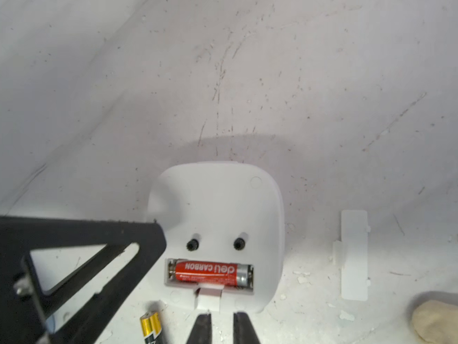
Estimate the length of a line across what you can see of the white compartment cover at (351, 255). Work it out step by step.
Physical size ≈ 2.3 cm
Opposite edges: (333, 255), (367, 255)
Size in pixels = 367 - 333 = 34 px
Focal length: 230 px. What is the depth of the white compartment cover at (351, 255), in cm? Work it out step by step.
Depth = focal length × physical size / size in pixels = 230 × 2.3 / 34 = 15.6 cm
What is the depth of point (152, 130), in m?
0.204
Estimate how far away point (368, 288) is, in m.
0.161
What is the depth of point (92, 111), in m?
0.218
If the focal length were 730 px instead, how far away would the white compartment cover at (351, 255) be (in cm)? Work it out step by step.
Depth = focal length × physical size / size in pixels = 730 × 2.3 / 34 = 49.4 cm
